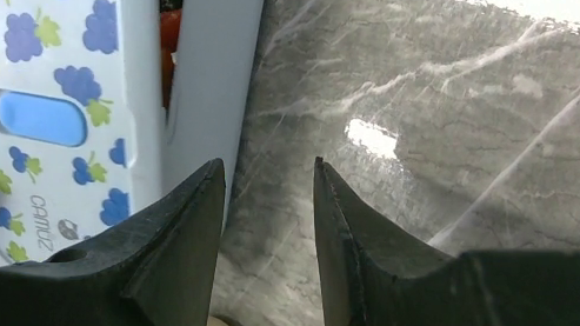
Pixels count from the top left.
the patterned lid L-R distance from jaws = left: 8.7 cm
the patterned lid observed depth = 16.7 cm
